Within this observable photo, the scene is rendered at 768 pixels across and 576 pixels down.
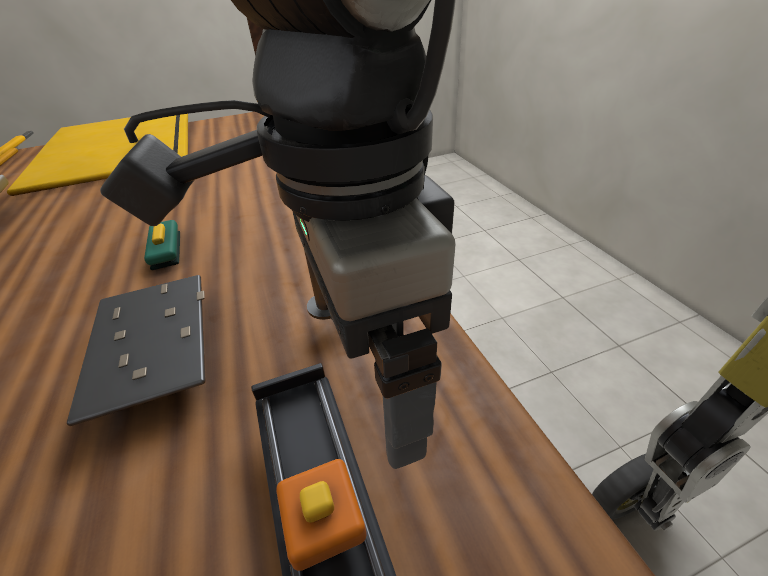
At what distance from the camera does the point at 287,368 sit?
0.506 metres

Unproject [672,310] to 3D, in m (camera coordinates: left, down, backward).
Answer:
(-1.148, 0.090, -1.577)

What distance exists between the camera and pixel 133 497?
0.391 meters

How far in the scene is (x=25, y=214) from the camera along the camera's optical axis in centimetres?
89.4

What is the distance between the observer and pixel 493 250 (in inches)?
77.40

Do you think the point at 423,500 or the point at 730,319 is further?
the point at 730,319

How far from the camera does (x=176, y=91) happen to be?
2136mm

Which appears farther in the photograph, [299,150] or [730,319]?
[730,319]

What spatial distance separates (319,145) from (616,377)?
1502 millimetres

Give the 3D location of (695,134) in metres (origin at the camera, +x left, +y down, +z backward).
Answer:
(-1.091, -0.538, -1.388)

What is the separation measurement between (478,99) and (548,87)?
0.638 m

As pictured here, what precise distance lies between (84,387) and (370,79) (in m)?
0.499

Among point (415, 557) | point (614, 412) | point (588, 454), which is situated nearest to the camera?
point (415, 557)

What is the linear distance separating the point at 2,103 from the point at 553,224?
281.1 cm

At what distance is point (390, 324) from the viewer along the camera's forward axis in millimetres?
158

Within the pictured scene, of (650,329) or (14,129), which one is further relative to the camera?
(14,129)

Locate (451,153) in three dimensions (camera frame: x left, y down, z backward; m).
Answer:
(-0.506, -1.009, -2.970)

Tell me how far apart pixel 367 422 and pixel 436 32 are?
1.296 feet

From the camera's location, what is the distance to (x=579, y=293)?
5.530 ft

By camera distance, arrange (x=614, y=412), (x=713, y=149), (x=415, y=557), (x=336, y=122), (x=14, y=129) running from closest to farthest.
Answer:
(x=336, y=122)
(x=415, y=557)
(x=614, y=412)
(x=713, y=149)
(x=14, y=129)

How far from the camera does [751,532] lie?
0.975m

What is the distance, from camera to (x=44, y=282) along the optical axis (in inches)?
26.92

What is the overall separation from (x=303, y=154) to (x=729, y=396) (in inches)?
30.23
